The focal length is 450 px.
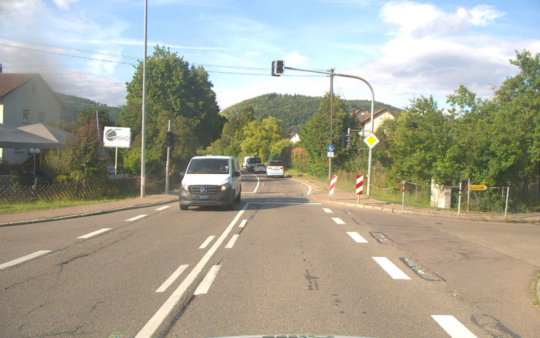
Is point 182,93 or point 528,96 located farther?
point 182,93

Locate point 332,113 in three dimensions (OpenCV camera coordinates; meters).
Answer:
(5.70, -4.89, 44.42)

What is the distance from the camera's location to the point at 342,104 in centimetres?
4630

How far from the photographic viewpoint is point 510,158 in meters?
17.7

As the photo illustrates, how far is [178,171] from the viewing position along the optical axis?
3981 cm

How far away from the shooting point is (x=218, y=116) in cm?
6500

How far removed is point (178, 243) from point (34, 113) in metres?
41.9

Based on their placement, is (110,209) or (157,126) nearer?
(110,209)

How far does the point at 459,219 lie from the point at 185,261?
10999mm

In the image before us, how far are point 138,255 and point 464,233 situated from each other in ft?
26.6

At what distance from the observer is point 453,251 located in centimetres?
872

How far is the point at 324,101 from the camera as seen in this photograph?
150 ft

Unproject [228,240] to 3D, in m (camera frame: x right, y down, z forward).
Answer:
(-0.94, 1.45, 9.33)

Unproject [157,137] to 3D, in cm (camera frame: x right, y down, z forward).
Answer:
(-1005, -237, 3917)

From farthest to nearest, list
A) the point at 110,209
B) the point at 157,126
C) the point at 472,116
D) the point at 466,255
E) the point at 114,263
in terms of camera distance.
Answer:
1. the point at 157,126
2. the point at 472,116
3. the point at 110,209
4. the point at 466,255
5. the point at 114,263

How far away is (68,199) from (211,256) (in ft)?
44.1

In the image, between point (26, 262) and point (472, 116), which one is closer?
point (26, 262)

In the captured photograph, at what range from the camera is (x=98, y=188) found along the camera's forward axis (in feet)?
68.1

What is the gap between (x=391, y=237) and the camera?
32.8ft

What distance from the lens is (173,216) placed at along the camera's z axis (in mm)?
14112

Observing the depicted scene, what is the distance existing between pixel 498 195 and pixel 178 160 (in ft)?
91.5

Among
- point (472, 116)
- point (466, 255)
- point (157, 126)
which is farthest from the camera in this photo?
point (157, 126)

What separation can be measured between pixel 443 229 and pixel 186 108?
51794 millimetres
